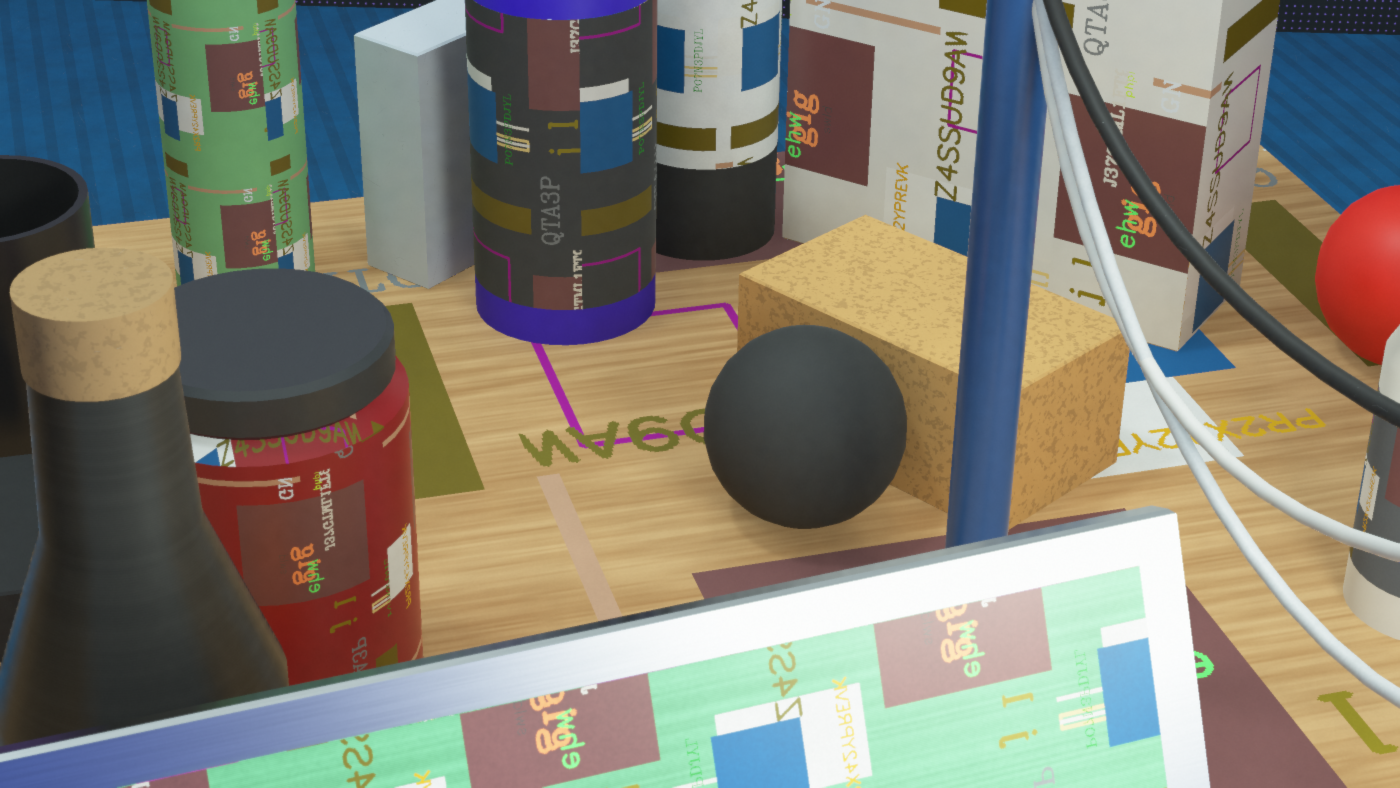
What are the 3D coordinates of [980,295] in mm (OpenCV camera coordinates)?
(76, -27, 665)

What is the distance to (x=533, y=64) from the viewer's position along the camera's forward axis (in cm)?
86.3

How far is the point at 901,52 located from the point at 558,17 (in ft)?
0.48

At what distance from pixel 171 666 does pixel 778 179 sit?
1.964 ft

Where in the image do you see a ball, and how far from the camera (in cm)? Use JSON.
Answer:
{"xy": [805, 426], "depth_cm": 77.2}

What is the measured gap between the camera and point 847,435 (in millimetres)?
774

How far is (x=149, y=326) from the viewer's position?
457mm

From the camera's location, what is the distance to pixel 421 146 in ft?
3.03

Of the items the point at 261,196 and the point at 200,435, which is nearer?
the point at 200,435

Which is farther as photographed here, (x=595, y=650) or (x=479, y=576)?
(x=479, y=576)

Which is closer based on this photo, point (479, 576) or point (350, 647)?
point (350, 647)

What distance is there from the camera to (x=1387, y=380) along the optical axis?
73.8cm

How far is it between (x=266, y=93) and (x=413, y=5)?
2592mm

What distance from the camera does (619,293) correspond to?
91.6cm

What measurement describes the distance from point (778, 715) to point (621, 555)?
373 millimetres

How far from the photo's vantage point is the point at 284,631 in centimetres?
67.5

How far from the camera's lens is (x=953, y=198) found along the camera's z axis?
0.94 m

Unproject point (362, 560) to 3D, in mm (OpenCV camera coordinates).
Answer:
(-93, 46, 677)
